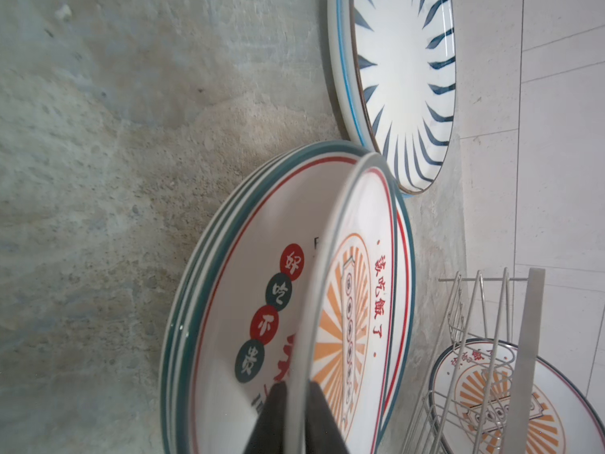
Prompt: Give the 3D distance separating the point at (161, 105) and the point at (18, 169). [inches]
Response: 2 inches

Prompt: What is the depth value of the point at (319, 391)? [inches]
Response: 3 inches

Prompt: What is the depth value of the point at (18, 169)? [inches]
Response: 3 inches

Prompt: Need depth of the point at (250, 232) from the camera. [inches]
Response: 4 inches

